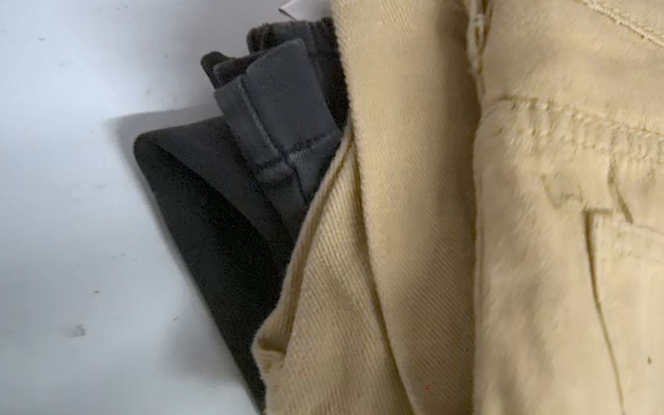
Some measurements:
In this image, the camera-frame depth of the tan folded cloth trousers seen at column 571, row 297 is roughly 12.4 cm.
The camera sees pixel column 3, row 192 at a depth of 15.3 cm.
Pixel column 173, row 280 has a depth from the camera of 16.7 cm.
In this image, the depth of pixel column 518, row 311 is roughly 12.1 cm.
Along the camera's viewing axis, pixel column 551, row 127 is 14.6 cm out.
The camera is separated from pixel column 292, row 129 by 15.2 cm.
